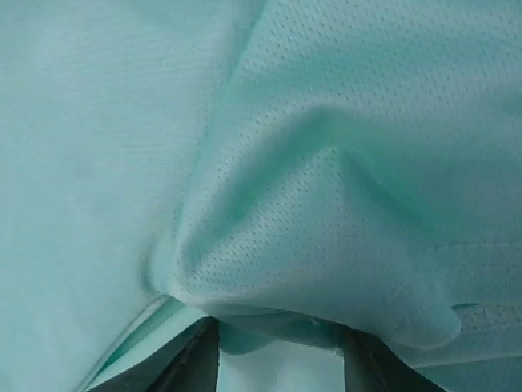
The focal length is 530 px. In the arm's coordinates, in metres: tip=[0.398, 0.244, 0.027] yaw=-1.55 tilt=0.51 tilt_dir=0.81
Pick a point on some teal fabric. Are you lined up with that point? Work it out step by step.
Teal fabric: pixel (440, 150)
Spot straight below the gripper: (279, 329)
Error right in the picture ≈ 0.037 m
Error up in the picture ≈ 0.053 m
Picture right, in the arm's axes = (cos(yaw), sin(yaw)) = (cos(-1.55), sin(-1.55)) = (0.021, -1.000)
Picture up, in the arm's axes = (-sin(yaw), cos(yaw)) = (1.000, 0.021)
Move = error right · picture right + error up · picture up = 0.037 · (0.021, -1.000) + 0.053 · (1.000, 0.021) = (0.054, -0.036) m
Goal = tip + move = (0.398, 0.244) + (0.054, -0.036) = (0.452, 0.208) m
Length of the move = √(0.054² + (-0.036)²) = 0.065 m
Lined up (within 0.02 m)? 0.065 ≥ 0.02, so no
